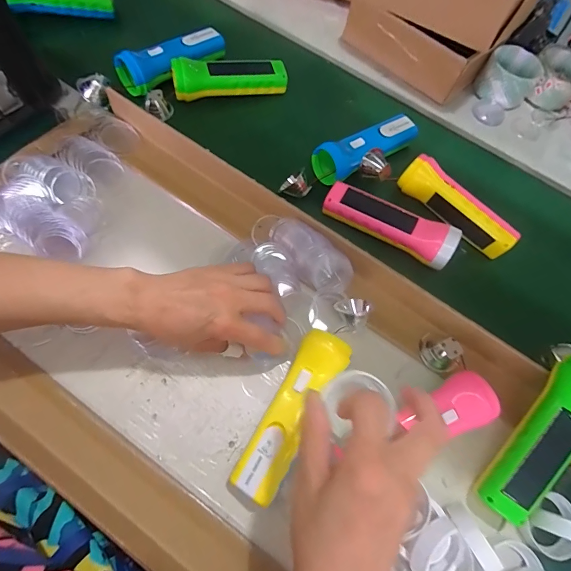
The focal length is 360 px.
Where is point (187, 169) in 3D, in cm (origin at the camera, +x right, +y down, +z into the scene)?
(-12.1, -14.4, 44.8)

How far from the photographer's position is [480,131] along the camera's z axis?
1.769 feet

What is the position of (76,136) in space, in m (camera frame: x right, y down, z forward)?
(-0.252, -0.180, 0.436)

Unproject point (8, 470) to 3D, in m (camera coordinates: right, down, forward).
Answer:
(-0.250, 0.167, 0.327)

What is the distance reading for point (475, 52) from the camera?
0.492m

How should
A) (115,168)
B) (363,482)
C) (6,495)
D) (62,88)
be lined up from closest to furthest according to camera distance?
(363,482)
(6,495)
(115,168)
(62,88)

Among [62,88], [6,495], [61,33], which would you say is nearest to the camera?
[6,495]

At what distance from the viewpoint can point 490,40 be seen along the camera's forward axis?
1.522 ft

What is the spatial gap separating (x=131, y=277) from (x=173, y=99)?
1.043 feet

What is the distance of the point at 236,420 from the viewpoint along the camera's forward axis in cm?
35.7

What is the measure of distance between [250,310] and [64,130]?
33.6 centimetres

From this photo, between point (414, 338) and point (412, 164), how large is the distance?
0.220 meters

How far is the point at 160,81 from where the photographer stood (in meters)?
0.506

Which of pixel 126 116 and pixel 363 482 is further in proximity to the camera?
pixel 126 116

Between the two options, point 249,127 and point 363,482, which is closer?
point 363,482

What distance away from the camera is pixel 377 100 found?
555mm

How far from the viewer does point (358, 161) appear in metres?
0.468

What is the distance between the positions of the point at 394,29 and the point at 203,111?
12.45 inches

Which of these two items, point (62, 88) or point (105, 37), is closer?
point (62, 88)

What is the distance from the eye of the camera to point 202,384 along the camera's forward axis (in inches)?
14.42

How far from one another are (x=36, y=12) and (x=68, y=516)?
661 millimetres

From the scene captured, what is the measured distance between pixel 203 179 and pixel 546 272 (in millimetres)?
508

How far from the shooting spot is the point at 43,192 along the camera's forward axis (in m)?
0.406
